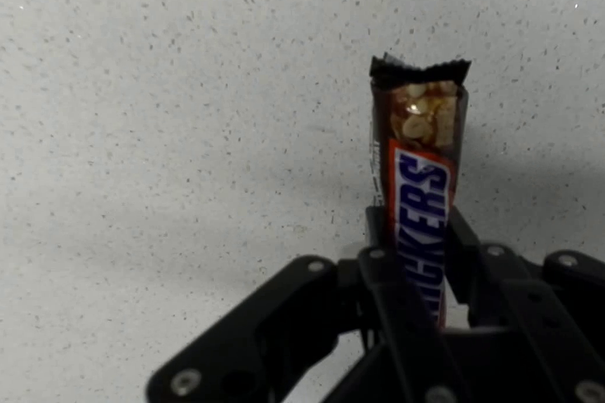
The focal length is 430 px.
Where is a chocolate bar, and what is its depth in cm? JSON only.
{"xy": [420, 95], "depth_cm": 14.0}
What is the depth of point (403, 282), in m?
0.107
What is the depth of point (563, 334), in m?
0.086
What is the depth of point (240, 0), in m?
0.249
